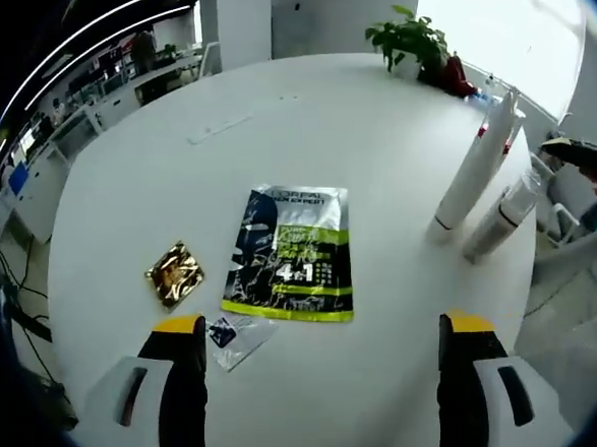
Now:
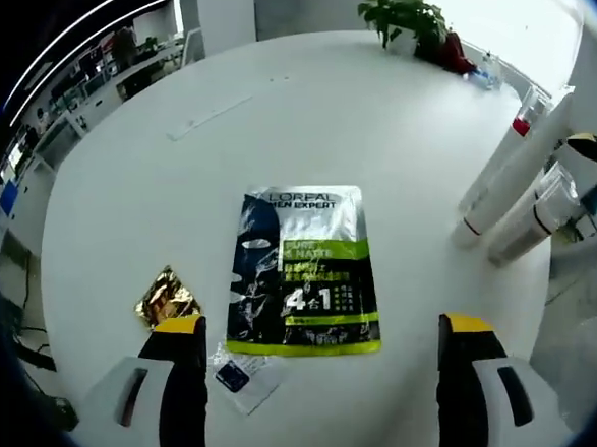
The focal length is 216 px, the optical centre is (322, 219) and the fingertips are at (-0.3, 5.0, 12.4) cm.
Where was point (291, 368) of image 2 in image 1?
[274, 328]
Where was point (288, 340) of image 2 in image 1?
[274, 304]
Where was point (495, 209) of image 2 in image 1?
[462, 205]
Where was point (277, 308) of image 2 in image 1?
[267, 277]
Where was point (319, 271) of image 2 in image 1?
[305, 250]
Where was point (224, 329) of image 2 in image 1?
[221, 293]
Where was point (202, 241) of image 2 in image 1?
[212, 223]
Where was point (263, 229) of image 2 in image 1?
[264, 216]
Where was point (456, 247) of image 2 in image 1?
[430, 242]
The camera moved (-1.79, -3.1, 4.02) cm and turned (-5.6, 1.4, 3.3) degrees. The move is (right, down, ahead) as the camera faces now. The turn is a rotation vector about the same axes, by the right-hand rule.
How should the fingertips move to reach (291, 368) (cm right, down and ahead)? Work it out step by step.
Same point in image 1: (274, 328)
Lens distortion: too large to triangulate
Depth by eye ≈ 13.1 cm
Right of the camera ≈ -2.3 cm
Down from the camera ≈ 11.0 cm
Offset = (right, down, depth) − fingertips = (-2.3, 11.0, 13.1) − (-0.3, 5.0, 12.4) = (-2.0, 6.0, 0.7) cm
Between the fingers? no
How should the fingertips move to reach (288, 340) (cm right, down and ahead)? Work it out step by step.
Same point in image 1: (274, 304)
Lens distortion: too large to triangulate
Depth by eye ≈ 14.2 cm
Right of the camera ≈ -2.6 cm
Down from the camera ≈ 9.1 cm
Offset = (right, down, depth) − fingertips = (-2.6, 9.1, 14.2) − (-0.3, 5.0, 12.4) = (-2.3, 4.1, 1.8) cm
Between the fingers? no
